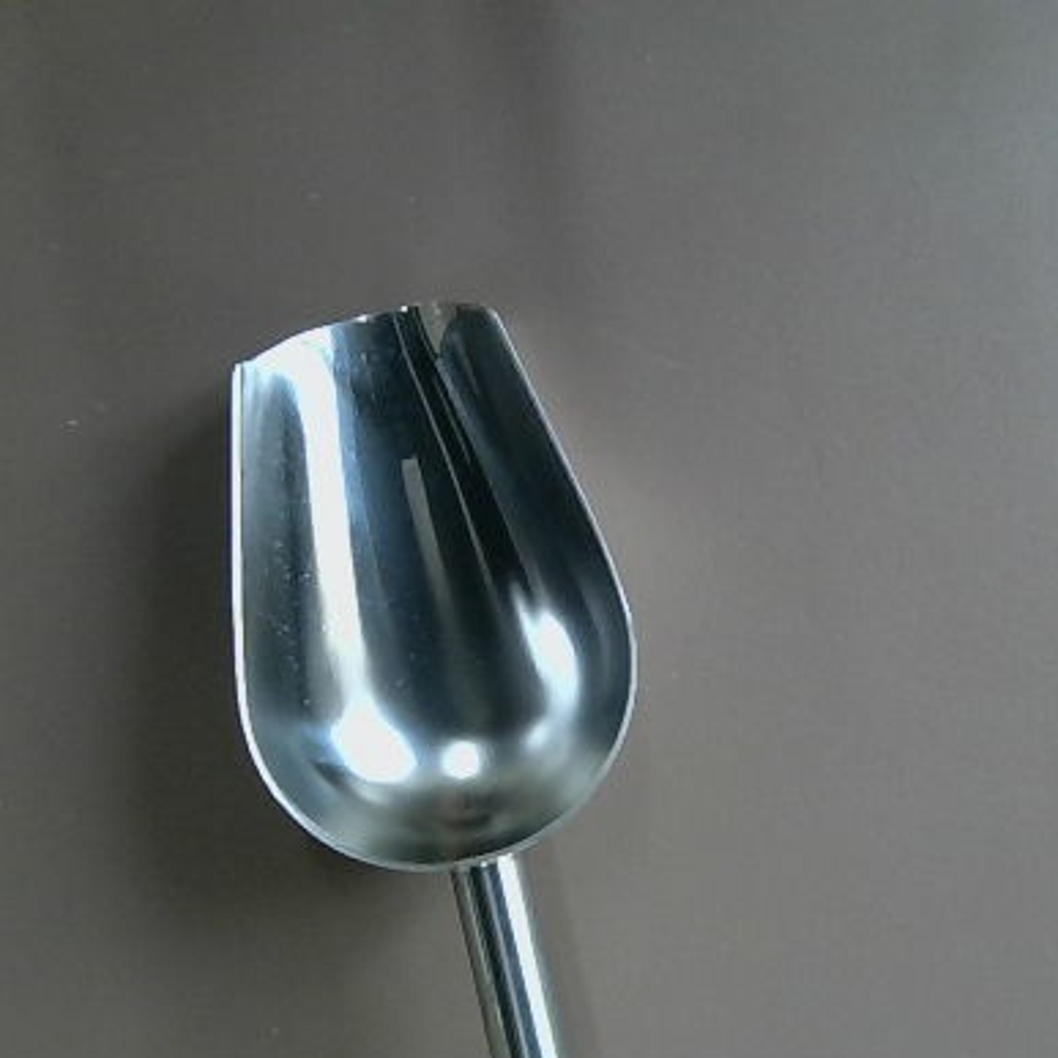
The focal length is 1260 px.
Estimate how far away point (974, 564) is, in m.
0.340
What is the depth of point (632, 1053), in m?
0.349
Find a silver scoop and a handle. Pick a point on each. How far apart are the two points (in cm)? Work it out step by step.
Silver scoop: at (433, 621), depth ~ 32.2 cm
Handle: at (487, 889), depth ~ 30.2 cm
Gap across the image ~ 6.6 cm
Depth gap = 32.2 - 30.2 = 2.0 cm
Distance = sqrt(gap across the image**2 + depth gap**2) = sqrt(6.6**2 + 2.0**2) = 6.9 cm
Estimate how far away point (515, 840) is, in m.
0.298
